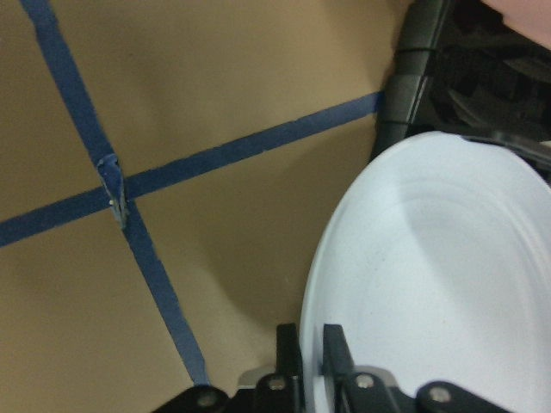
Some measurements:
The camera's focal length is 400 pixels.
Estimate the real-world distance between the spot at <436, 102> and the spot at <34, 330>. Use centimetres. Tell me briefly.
The 3D distance between the spot at <436, 102> and the spot at <34, 330> comes to 20.7 centimetres.
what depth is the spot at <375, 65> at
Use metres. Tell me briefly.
The estimated depth of the spot at <375, 65> from the camera is 0.199 metres.
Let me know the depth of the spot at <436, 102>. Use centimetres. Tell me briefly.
The spot at <436, 102> lies at roughly 18.5 centimetres from the camera.
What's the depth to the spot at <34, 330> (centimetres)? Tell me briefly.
From where the picture was taken, the spot at <34, 330> is about 17.4 centimetres away.
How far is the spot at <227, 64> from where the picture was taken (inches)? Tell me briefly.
Along the camera's viewing axis, the spot at <227, 64> is 7.0 inches out.
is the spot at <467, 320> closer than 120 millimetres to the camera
No.
